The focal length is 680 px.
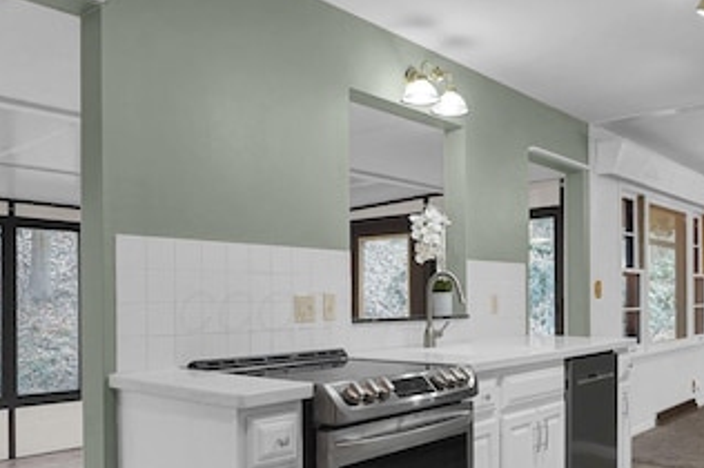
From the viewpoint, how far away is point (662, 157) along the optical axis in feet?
21.8

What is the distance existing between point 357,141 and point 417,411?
2.85 m

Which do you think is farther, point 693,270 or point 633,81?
point 693,270

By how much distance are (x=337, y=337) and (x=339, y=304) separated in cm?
15

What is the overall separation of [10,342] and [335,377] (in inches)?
184

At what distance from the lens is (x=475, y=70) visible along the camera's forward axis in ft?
13.7

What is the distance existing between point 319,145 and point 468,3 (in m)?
0.94

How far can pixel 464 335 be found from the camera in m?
3.97

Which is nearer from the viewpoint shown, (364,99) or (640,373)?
(364,99)

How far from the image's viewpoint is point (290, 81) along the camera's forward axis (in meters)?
3.01

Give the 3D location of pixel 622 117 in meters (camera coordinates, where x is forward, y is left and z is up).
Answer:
(5.22, -1.98, 0.83)

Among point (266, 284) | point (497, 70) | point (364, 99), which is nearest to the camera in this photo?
point (266, 284)

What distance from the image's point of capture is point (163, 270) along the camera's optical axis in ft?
7.93

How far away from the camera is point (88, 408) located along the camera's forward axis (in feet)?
7.41

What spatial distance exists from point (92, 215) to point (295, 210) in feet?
3.04

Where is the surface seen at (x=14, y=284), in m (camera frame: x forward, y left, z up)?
(5.85, 3.00, -0.45)

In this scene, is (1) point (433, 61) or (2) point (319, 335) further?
(1) point (433, 61)

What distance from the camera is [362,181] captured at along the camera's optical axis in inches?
242

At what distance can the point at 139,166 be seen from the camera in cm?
239

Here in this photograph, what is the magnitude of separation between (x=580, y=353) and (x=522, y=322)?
1060mm

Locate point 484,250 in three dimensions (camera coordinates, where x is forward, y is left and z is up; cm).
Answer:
(416, -79, -12)

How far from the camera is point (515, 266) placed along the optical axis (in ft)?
14.6

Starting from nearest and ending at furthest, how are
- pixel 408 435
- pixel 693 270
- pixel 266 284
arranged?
pixel 408 435 < pixel 266 284 < pixel 693 270
